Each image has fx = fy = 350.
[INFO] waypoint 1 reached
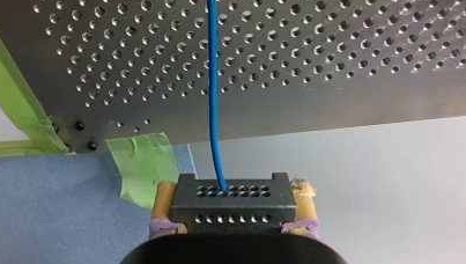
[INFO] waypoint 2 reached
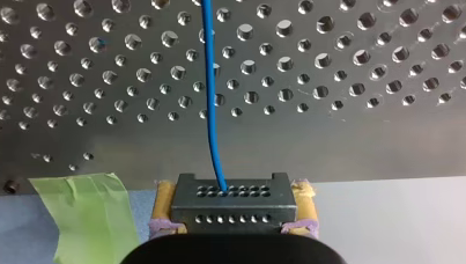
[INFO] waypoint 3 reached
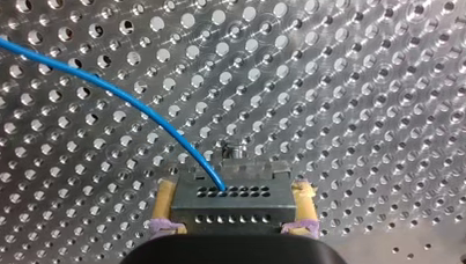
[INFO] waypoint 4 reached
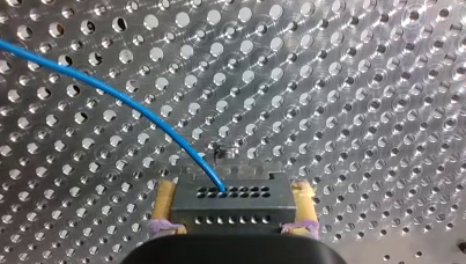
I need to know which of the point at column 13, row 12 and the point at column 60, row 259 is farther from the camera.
point at column 60, row 259
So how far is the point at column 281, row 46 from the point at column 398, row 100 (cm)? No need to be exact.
9
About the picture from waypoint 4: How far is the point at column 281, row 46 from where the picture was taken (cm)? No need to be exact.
23
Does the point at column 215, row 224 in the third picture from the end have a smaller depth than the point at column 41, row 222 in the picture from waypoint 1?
Yes.
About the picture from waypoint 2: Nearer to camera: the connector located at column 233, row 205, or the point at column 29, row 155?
connector located at column 233, row 205
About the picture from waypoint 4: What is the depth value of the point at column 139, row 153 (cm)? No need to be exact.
26
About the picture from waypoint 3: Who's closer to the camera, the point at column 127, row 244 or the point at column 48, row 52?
point at column 48, row 52
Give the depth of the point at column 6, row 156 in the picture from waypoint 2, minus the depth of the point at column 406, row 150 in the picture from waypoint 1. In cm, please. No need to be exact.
-17
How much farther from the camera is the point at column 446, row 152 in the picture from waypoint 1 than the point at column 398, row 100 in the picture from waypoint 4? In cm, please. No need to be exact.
16
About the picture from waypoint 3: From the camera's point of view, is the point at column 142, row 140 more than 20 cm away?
Yes.
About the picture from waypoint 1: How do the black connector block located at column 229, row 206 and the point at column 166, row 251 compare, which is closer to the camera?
point at column 166, row 251
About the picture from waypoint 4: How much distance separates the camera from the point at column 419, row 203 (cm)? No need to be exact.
29
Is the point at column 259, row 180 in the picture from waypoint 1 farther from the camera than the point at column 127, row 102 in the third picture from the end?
No.
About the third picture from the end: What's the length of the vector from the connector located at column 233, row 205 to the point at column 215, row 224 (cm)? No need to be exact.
1
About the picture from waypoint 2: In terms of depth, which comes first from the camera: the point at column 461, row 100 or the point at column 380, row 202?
point at column 461, row 100
